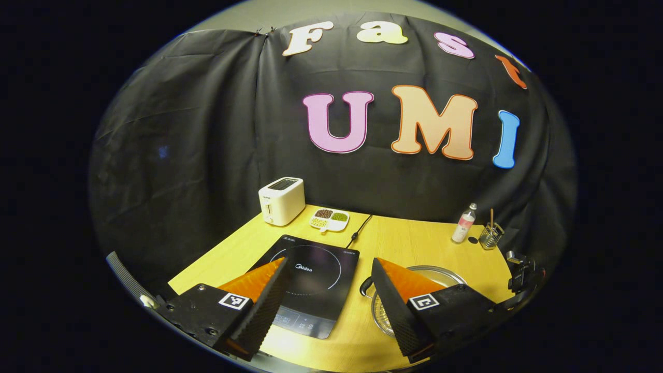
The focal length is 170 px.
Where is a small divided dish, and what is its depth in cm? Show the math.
Pixel: (330, 219)
Endpoints: (309, 220), (348, 220)
Span in the image = 348 - 309 = 39 px
True span: about 15.9 cm
Distance from the camera = focal length * true span / span in the image = 170 * 15.9 / 39 = 69.3 cm
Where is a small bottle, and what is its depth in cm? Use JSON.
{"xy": [468, 216], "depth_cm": 43.6}
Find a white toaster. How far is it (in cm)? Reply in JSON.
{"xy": [282, 195], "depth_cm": 58.3}
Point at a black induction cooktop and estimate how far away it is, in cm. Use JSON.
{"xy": [323, 263], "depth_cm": 39.5}
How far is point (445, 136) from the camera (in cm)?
46.8
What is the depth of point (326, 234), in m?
0.593
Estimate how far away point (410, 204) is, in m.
0.640
